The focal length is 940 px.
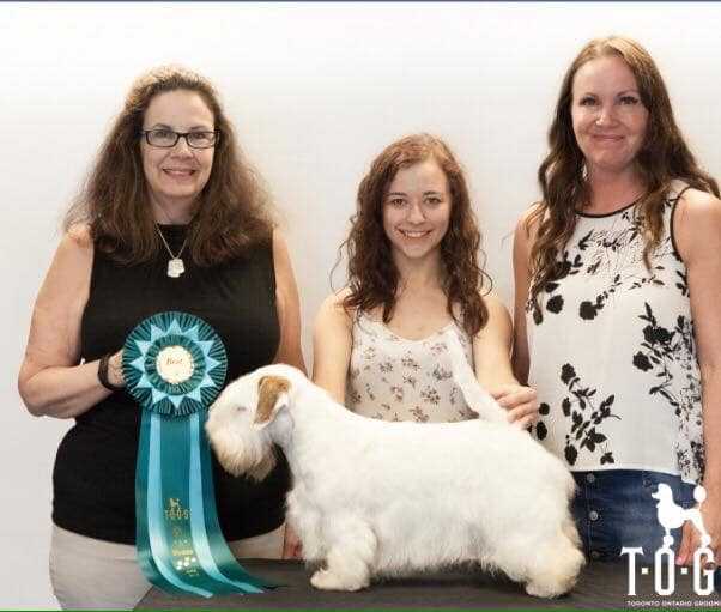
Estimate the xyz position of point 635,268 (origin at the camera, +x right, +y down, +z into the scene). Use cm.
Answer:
(60, -8, 207)

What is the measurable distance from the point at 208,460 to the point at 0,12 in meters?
1.66

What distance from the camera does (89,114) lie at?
294cm

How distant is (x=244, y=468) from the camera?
1855 mm

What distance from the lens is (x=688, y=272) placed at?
2.04 meters

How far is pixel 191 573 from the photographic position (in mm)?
2010

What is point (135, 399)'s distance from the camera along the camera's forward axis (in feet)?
7.07

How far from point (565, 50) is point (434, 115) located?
17.1 inches

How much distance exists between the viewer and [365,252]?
2.28 metres

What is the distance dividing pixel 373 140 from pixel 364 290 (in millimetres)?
758

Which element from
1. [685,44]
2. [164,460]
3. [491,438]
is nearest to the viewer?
[491,438]

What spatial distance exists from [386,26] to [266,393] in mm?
1465

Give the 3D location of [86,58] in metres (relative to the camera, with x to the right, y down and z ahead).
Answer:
(-0.85, -0.77, 2.92)

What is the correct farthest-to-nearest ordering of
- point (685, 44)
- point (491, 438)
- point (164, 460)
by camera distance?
1. point (685, 44)
2. point (164, 460)
3. point (491, 438)

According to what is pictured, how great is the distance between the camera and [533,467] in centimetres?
179

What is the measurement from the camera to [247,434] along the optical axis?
6.04 ft

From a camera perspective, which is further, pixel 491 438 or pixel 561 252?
pixel 561 252

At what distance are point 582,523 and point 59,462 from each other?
1248mm

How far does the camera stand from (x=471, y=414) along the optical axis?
219 centimetres

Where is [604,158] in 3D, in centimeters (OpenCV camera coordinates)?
(55, -33, 214)

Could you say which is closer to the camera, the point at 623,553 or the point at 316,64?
the point at 623,553

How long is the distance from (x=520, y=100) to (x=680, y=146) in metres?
0.80
